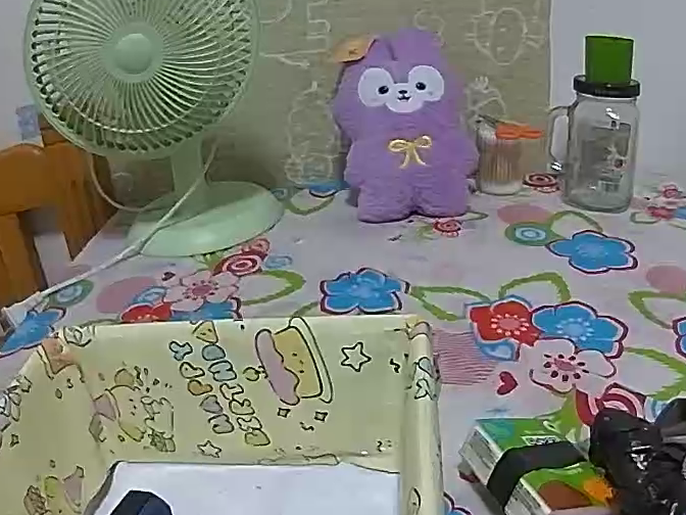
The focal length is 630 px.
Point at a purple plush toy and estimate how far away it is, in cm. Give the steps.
Location: (411, 152)
Edge pixels: (346, 135), (460, 117)
Size in pixels = sqrt((460 - 346)**2 + (135 - 117)**2) = 115 px
Actual size ~ 12.0 cm
Distance from the camera = focal length * actual size / size in pixels = 630 * 12.0 / 115 = 65.7 cm
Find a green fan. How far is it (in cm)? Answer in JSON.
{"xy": [139, 38], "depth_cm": 43.8}
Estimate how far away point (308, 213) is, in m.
0.673
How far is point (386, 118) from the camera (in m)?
0.616
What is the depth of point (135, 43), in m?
0.439
